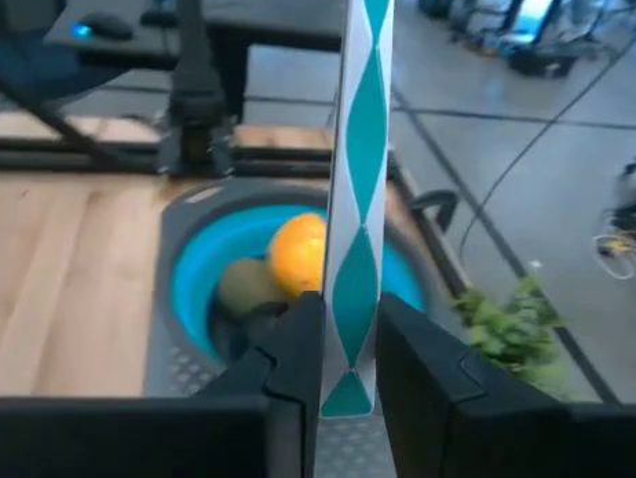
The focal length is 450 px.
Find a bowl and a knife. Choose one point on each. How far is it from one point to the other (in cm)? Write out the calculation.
Bowl: pixel (192, 280), depth ≈ 33.1 cm
Knife: pixel (357, 146), depth ≈ 9.6 cm
Difference across the image ≈ 11.2 cm
Depth difference = 33.1 − 9.6 = 23.5 cm
Total distance = √(difference across the image² + depth difference²) = √(11.2² + 23.5²) = 26.0 cm
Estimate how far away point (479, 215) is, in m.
2.35
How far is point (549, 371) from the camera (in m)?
0.43
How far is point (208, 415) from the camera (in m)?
0.03
